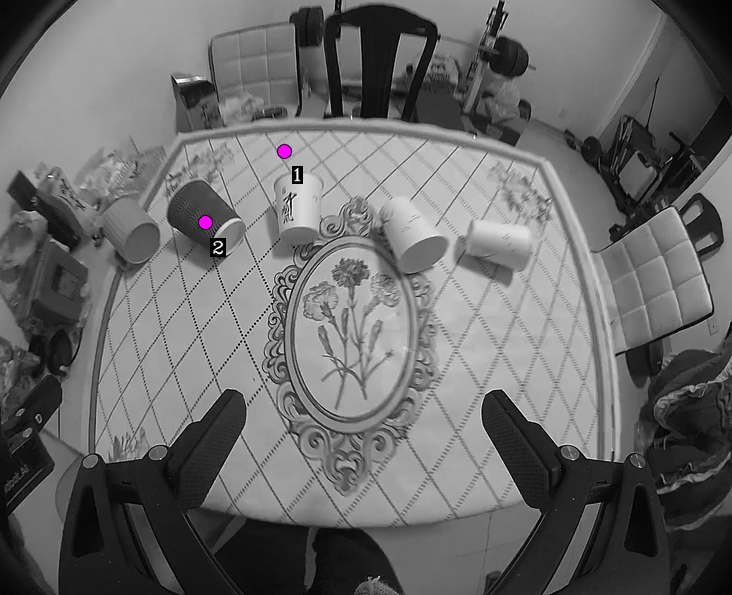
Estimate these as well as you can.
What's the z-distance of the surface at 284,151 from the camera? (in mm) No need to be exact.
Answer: 454 millimetres
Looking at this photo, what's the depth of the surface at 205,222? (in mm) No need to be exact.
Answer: 316 millimetres
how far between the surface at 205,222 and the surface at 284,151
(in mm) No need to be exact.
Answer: 237 millimetres
